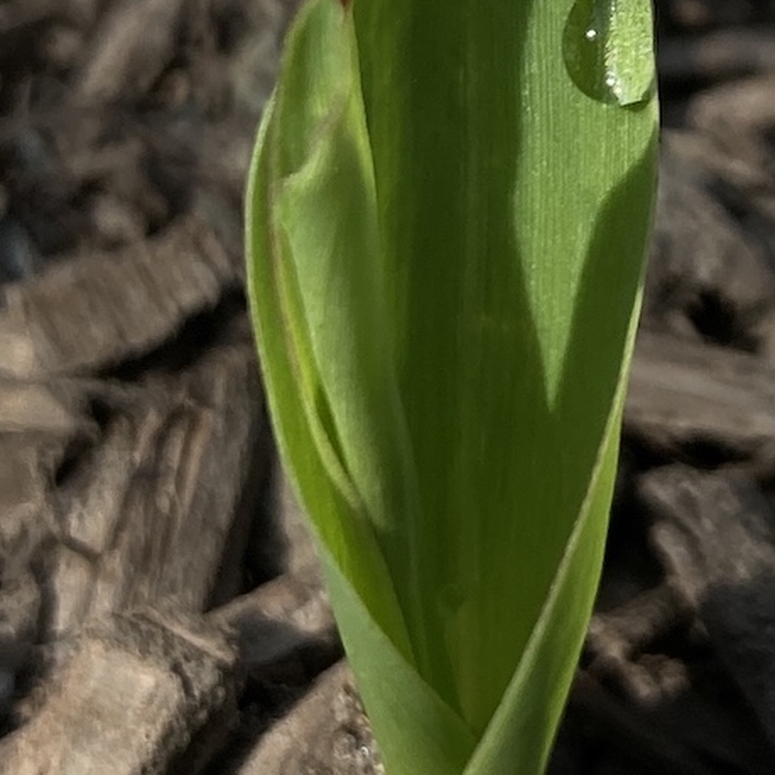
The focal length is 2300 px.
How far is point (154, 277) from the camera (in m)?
0.258
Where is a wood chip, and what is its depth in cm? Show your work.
Pixel: (195, 490)
Endpoints: (161, 601), (238, 348)
Size in pixels = √((238 − 161)² + (601 − 348)²) = 264 px
Physical size ≈ 2.7 cm
Depth = focal length × physical size / size in pixels = 2300 × 2.7 / 264 = 23.5 cm
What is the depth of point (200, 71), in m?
0.309
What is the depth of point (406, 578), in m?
0.186
